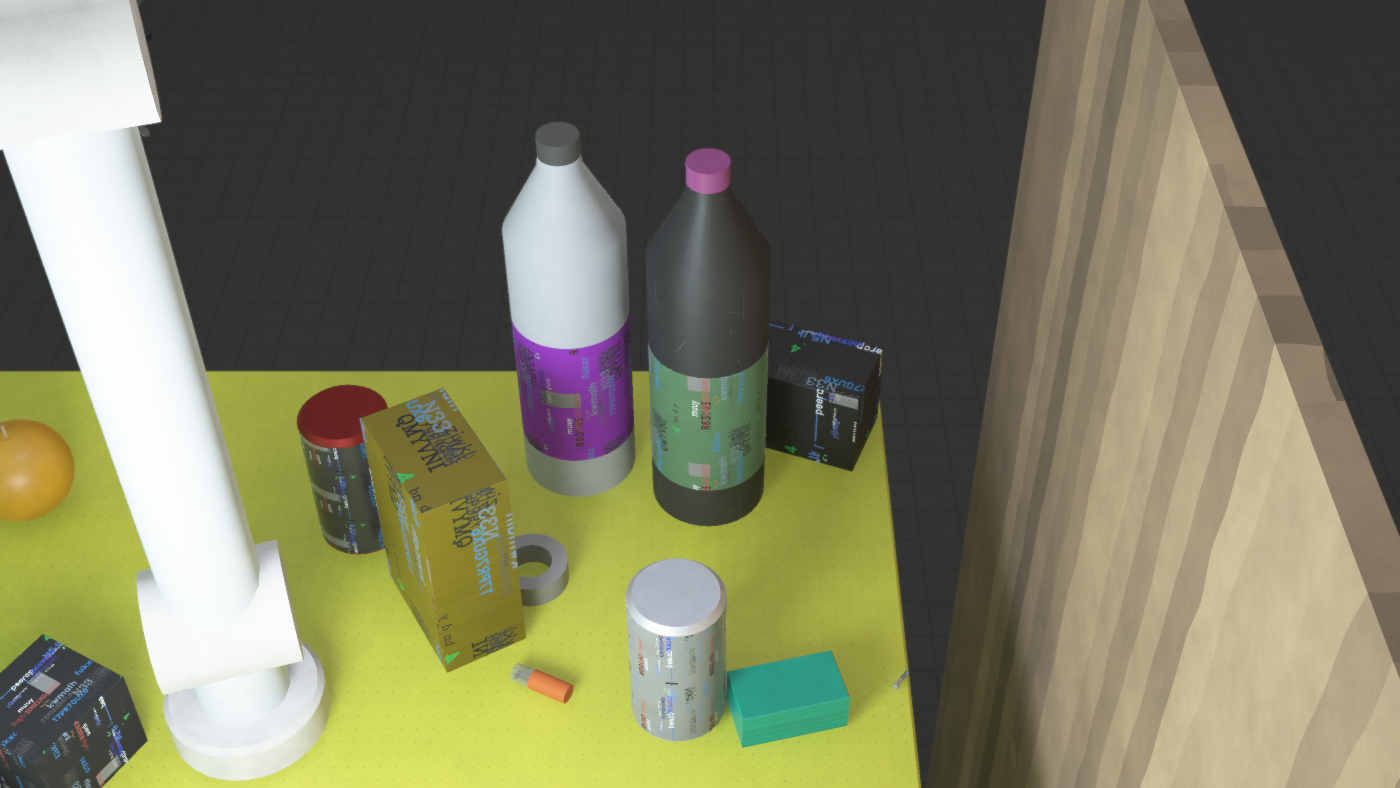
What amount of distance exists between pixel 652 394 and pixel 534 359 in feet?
0.30

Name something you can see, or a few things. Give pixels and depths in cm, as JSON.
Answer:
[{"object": "plug", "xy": [542, 683], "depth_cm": 118.3}, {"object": "can", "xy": [677, 648], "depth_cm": 108.7}]

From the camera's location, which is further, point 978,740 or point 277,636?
point 978,740

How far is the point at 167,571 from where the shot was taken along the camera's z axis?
40.18 inches

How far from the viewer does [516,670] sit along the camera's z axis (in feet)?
3.91

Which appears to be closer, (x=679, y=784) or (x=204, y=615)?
(x=204, y=615)

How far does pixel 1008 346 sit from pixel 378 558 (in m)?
0.53

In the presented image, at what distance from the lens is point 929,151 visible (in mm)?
2982

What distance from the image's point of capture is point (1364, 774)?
0.62 meters

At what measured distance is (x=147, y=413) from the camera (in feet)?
3.02

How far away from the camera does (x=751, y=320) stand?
3.876 feet

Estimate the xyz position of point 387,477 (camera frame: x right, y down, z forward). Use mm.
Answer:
(-212, 57, 1145)

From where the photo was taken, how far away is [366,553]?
1.28m

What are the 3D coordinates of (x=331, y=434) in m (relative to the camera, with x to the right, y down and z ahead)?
(-0.263, 0.029, 1.209)

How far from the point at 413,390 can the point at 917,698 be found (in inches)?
37.13

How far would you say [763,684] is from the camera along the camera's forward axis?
1156mm

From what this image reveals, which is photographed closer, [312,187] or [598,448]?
[598,448]

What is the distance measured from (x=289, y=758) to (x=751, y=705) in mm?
313
